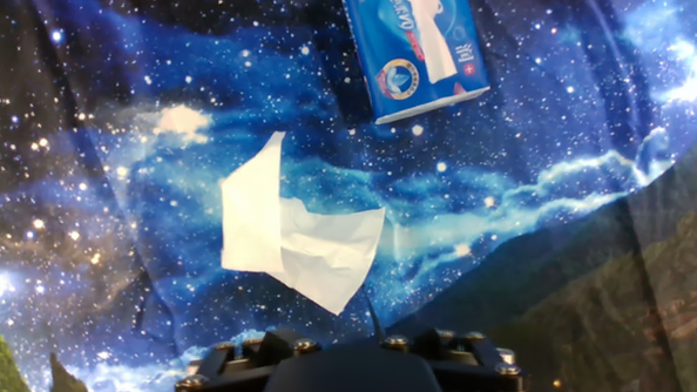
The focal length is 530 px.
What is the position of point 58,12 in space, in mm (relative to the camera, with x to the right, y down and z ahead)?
(-243, -154, 449)

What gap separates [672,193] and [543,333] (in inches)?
6.78

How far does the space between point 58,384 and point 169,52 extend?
303 millimetres

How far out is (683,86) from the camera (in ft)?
1.552

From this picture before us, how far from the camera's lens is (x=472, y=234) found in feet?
1.550

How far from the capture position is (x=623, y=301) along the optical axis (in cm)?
48.0

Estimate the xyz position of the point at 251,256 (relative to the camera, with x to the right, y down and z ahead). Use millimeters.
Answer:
(-85, 53, 466)

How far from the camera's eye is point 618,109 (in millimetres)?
470

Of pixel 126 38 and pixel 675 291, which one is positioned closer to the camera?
pixel 126 38

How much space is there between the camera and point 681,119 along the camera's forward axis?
1.556 feet

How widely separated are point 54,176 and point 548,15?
448mm

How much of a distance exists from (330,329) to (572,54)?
12.74 inches

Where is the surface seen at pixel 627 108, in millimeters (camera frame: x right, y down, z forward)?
(247, -77, 469)

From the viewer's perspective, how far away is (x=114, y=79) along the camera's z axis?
0.454m

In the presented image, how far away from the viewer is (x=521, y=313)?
0.477m

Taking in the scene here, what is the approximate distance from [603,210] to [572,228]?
3.3cm

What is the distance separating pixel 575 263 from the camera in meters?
0.477

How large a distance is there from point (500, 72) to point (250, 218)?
254 millimetres

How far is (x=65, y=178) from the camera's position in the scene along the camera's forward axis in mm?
456
